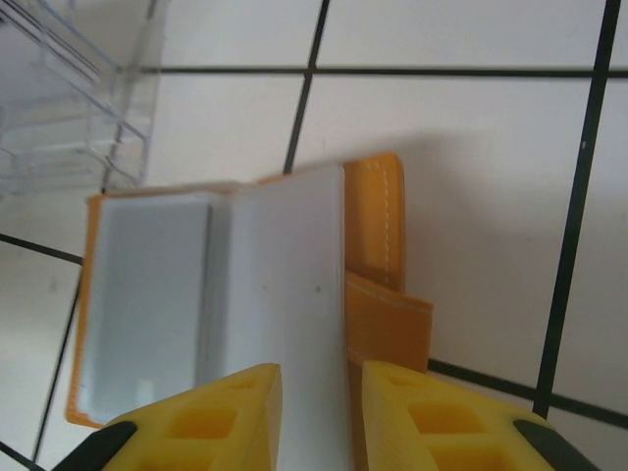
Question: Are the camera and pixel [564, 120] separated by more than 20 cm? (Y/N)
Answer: N

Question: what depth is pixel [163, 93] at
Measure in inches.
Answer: 7.3 in

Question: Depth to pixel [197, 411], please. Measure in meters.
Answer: 0.071 m

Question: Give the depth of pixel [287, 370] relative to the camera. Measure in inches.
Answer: 4.5 in

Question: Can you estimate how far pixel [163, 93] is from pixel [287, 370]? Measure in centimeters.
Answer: 14.5 cm

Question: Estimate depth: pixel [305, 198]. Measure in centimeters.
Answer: 11.5 cm

